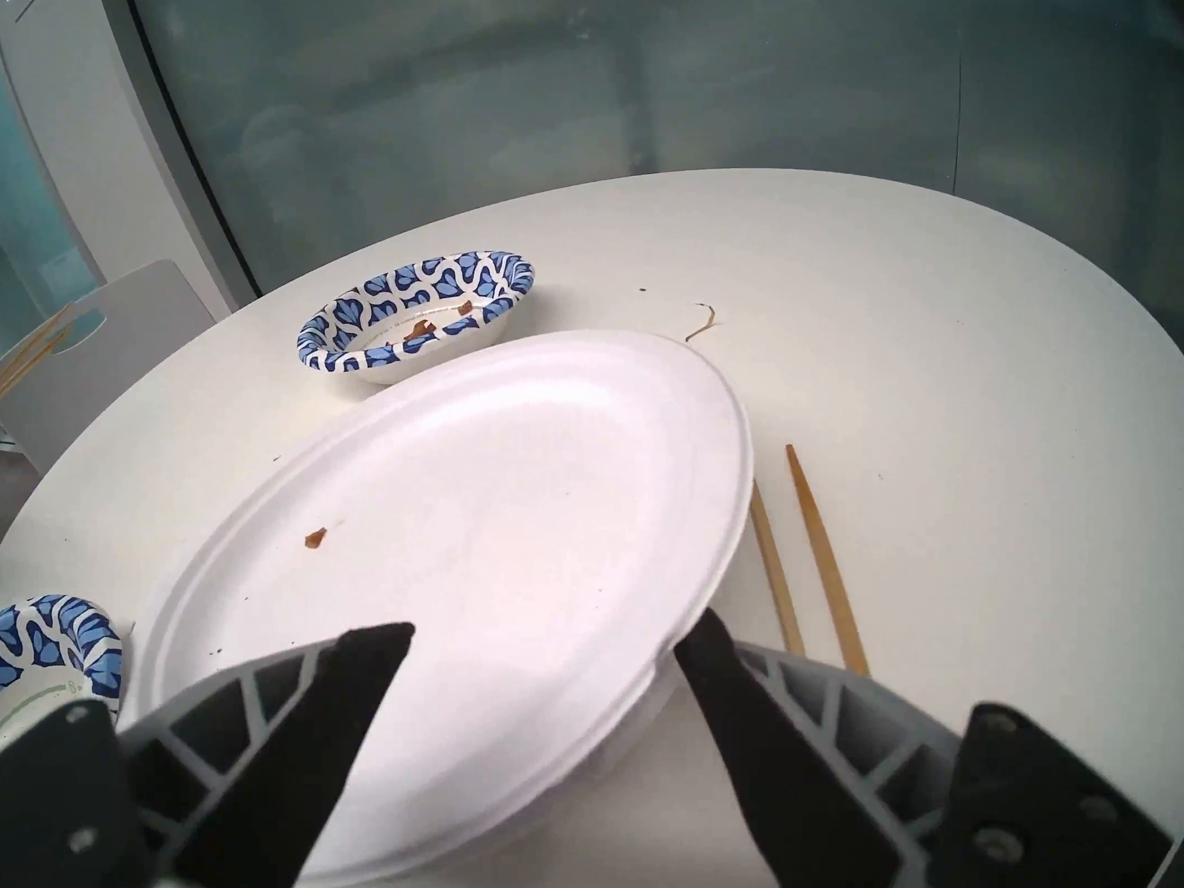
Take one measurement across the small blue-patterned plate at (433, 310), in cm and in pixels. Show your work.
Physical size ≈ 17.1 cm
Opposite edges: (302, 362), (532, 270)
Size in the image = √((532 − 302)² + (362 − 270)²) = 248 px
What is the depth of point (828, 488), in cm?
22.0
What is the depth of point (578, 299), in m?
0.425
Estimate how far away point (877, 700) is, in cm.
7.8
